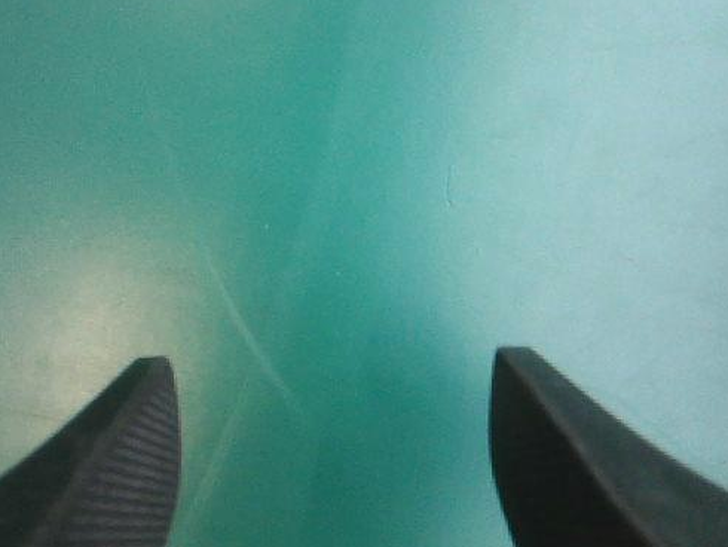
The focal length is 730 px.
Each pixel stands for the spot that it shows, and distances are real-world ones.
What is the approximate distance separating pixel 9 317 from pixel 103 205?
0.041 m

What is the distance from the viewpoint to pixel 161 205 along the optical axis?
206 mm

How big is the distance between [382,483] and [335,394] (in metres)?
0.025

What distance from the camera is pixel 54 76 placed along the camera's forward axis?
211 mm

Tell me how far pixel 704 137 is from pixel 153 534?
0.550 feet

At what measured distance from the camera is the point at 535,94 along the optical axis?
7.97 inches

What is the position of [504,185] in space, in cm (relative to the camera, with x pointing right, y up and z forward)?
(3.8, 2.4, 20.1)

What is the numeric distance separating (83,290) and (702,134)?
6.83 inches

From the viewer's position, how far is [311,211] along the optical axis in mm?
203

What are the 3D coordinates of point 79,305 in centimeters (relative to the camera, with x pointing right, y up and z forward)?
(-8.0, -0.9, 20.5)

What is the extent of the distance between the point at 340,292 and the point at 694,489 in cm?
12.8

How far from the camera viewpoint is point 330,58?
0.207 metres

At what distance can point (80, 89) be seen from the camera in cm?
21.0

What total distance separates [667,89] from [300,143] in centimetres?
10.0

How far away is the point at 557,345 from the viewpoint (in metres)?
0.196

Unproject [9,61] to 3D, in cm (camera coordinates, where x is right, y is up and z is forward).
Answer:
(-10.6, 6.3, 21.2)

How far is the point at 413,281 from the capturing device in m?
0.200

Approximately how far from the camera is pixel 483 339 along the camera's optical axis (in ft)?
0.648
